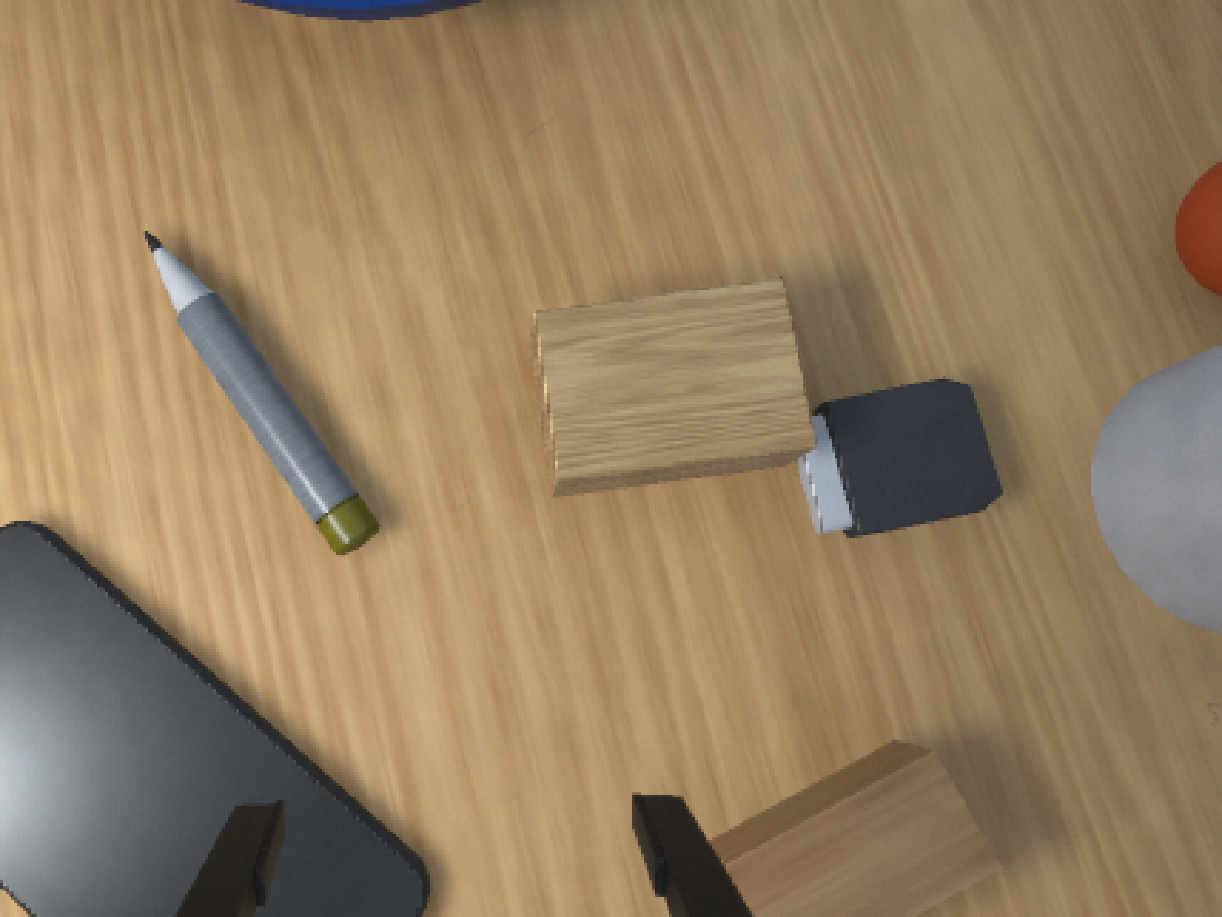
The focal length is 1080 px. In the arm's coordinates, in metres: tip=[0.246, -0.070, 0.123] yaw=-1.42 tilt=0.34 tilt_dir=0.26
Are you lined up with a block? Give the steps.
Block: at (855, 855)
Where the gripper would land: (474, 738)
Offset right in the image ~ 0.085 m
Offset up in the image ~ -0.024 m
Image right, in the arm's axes = (cos(yaw), sin(yaw)) = (cos(-1.42), sin(-1.42)) = (0.150, -0.989)
Image up, in the arm's axes = (-sin(yaw), cos(yaw)) = (0.989, 0.150)
Move = offset right * image right + offset up * image up = 0.085 * (0.150, -0.989) + (-0.024) * (0.989, 0.150) = (-0.011, -0.088) m
Goal = tip + move = (0.246, -0.070) + (-0.011, -0.088) = (0.235, -0.158) m
Distance to move = sqrt((-0.011)**2 + (-0.088)**2) = 0.089 m
Lined up (within 0.02 m)? 0.089 >= 0.02, so no
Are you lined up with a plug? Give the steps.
Plug: at (898, 459)
Where the gripper would land: (474, 738)
Offset right in the image ~ 0.108 m
Offset up in the image ~ 0.066 m
Image right, in the arm's axes = (cos(yaw), sin(yaw)) = (cos(-1.42), sin(-1.42)) = (0.150, -0.989)
Image up, in the arm's axes = (-sin(yaw), cos(yaw)) = (0.989, 0.150)
Move = offset right * image right + offset up * image up = 0.108 * (0.150, -0.989) + 0.066 * (0.989, 0.150) = (0.081, -0.097) m
Goal = tip + move = (0.246, -0.070) + (0.081, -0.097) = (0.327, -0.167) m
Distance to move = sqrt(0.081**2 + (-0.097)**2) = 0.126 m
Lined up (within 0.02 m)? 0.126 >= 0.02, so no
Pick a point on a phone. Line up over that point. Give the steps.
Phone: at (129, 795)
Where the gripper would land: (474, 738)
Offset right in the image ~ -0.084 m
Offset up in the image ~ -0.012 m
Image right, in the arm's axes = (cos(yaw), sin(yaw)) = (cos(-1.42), sin(-1.42)) = (0.150, -0.989)
Image up, in the arm's axes = (-sin(yaw), cos(yaw)) = (0.989, 0.150)
Move = offset right * image right + offset up * image up = -0.084 * (0.150, -0.989) + (-0.012) * (0.989, 0.150) = (-0.024, 0.081) m
Goal = tip + move = (0.246, -0.070) + (-0.024, 0.081) = (0.222, 0.011) m
Distance to move = sqrt((-0.024)**2 + 0.081**2) = 0.084 m
Lined up already (within 0.02 m)? 0.084 >= 0.02, so no
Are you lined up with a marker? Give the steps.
Marker: at (266, 408)
Where the gripper would land: (474, 738)
Offset right in the image ~ -0.051 m
Offset up in the image ~ 0.083 m
Image right, in the arm's axes = (cos(yaw), sin(yaw)) = (cos(-1.42), sin(-1.42)) = (0.150, -0.989)
Image up, in the arm's axes = (-sin(yaw), cos(yaw)) = (0.989, 0.150)
Move = offset right * image right + offset up * image up = -0.051 * (0.150, -0.989) + 0.083 * (0.989, 0.150) = (0.074, 0.063) m
Goal = tip + move = (0.246, -0.070) + (0.074, 0.063) = (0.320, -0.007) m
Distance to move = sqrt(0.074**2 + 0.063**2) = 0.097 m
Lined up (within 0.02 m)? 0.097 >= 0.02, so no
